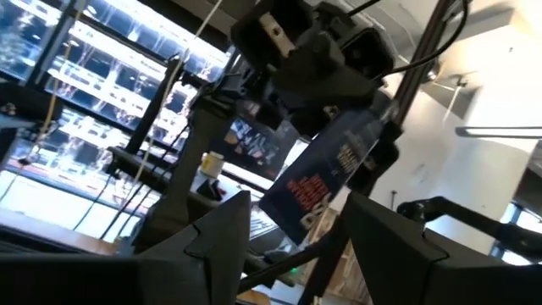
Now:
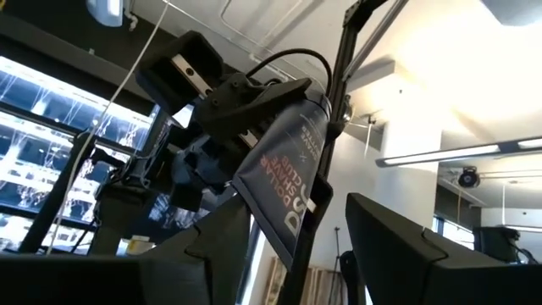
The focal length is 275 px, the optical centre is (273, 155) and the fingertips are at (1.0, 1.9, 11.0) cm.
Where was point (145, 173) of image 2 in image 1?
[242, 83]
